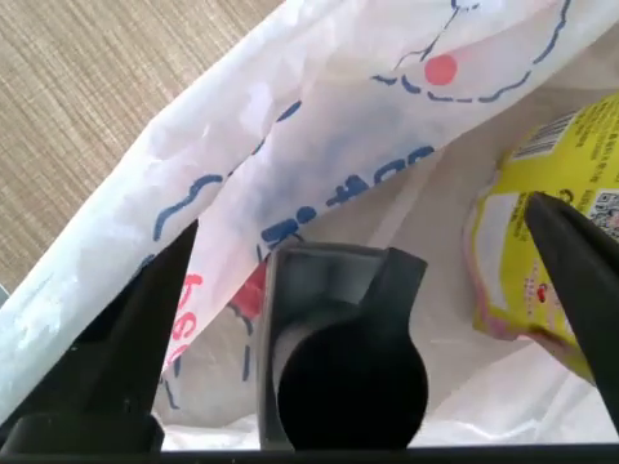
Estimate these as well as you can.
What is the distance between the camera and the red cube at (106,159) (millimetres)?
Not in frame
